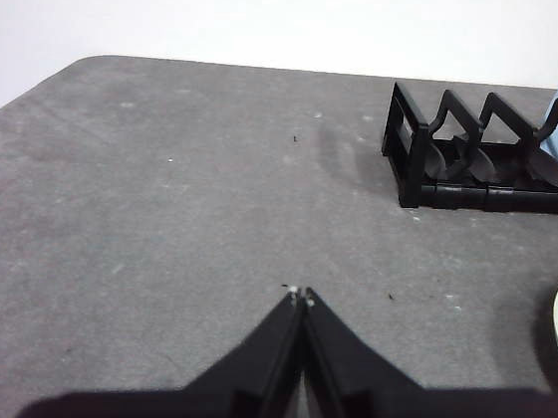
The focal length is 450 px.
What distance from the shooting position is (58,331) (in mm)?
267

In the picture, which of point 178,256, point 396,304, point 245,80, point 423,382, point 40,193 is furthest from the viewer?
point 245,80

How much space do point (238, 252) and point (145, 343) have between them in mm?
97

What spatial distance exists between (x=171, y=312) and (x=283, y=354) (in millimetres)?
206

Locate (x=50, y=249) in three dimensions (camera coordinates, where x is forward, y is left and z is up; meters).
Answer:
(0.328, 0.160, -0.028)

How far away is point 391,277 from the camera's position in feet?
1.054

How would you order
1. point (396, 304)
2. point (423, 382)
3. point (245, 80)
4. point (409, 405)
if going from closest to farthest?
point (409, 405) → point (423, 382) → point (396, 304) → point (245, 80)

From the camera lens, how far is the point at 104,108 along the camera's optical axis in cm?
55.2

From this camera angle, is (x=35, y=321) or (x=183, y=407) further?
(x=35, y=321)

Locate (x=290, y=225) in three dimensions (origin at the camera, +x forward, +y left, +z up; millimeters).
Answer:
(368, -9, -13)

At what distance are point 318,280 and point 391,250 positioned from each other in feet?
0.231

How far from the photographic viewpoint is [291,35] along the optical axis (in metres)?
0.721

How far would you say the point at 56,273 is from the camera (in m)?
0.308

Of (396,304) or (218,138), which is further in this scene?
(218,138)

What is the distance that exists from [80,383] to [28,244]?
0.135 meters

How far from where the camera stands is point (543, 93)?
0.714m

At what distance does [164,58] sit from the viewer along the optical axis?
749 millimetres

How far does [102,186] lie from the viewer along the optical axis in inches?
15.82

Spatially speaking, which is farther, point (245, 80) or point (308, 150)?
point (245, 80)

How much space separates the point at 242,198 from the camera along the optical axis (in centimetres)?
39.8

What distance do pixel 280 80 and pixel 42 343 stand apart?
20.74 inches

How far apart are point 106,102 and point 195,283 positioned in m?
0.359

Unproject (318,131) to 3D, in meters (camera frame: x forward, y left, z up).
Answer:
(0.534, -0.047, 0.092)
